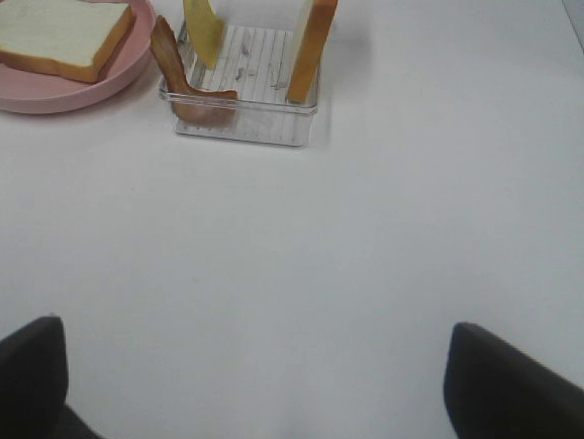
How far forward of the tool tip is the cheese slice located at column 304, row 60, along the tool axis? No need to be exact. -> 0.36 m.
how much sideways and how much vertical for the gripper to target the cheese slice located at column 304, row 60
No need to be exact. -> Right by 0.04 m, then up by 0.05 m.
